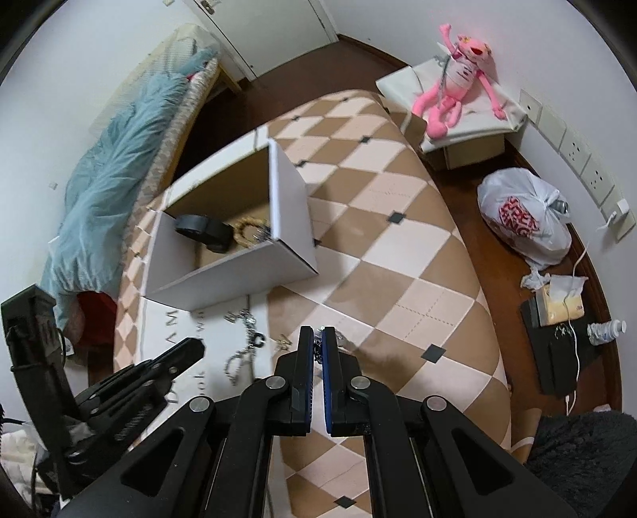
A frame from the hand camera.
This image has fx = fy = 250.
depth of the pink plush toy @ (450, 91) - 19.7 inches.
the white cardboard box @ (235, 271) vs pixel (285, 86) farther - Pixel (285, 86).
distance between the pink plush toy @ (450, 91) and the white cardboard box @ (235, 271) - 30.3 inches.
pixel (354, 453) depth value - 6.0 inches.
